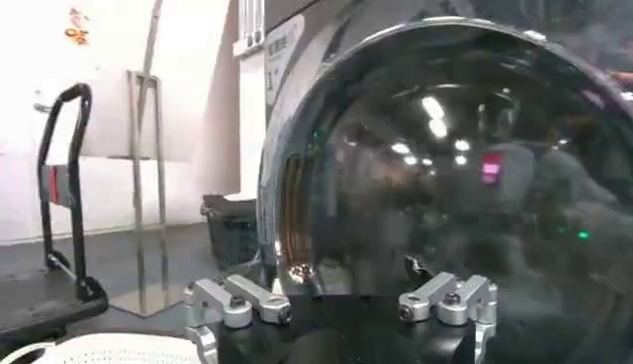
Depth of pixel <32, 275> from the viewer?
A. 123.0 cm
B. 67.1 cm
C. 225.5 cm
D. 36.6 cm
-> A
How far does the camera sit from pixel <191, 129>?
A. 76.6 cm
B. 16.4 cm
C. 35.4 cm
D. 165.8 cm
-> D
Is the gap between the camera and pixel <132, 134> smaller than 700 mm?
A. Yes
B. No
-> B
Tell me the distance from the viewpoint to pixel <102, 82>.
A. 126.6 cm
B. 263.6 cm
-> A
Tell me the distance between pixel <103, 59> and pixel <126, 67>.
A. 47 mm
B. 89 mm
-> B
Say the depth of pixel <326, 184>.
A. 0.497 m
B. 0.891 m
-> A
